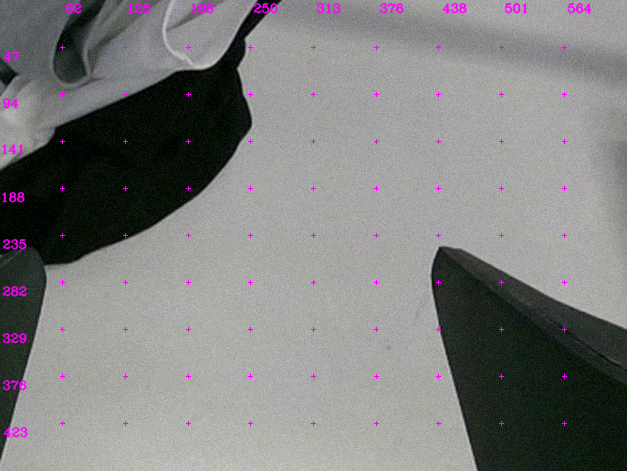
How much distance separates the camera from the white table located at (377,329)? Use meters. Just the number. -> 0.495
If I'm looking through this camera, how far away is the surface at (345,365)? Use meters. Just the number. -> 0.473
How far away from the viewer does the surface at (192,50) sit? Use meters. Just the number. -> 0.333
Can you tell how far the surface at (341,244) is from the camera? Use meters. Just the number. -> 0.517
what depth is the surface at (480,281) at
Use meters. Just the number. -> 0.128
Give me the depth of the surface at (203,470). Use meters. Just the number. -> 0.409
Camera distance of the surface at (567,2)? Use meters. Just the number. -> 0.774
